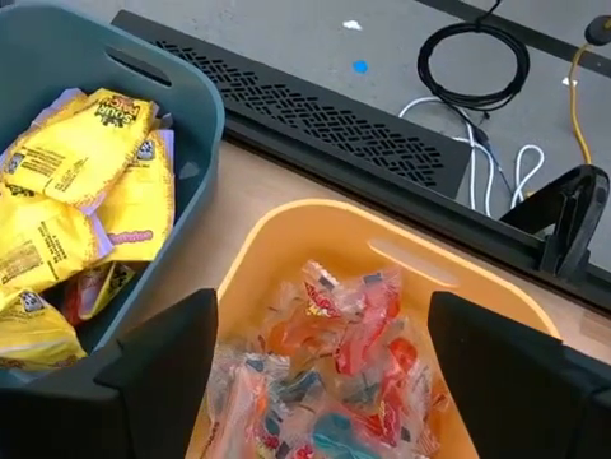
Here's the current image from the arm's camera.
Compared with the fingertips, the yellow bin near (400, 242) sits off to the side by 40mm right.
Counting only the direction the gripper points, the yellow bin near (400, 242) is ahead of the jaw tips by 76mm.
